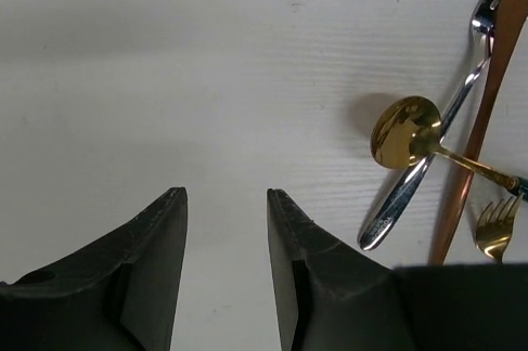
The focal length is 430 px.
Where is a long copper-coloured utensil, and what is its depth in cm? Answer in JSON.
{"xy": [513, 9], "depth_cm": 20.8}
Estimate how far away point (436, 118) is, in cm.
20.6
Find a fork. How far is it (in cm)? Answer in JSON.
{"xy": [496, 221], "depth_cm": 25.5}
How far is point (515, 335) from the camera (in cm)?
3.1
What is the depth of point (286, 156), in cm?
23.9
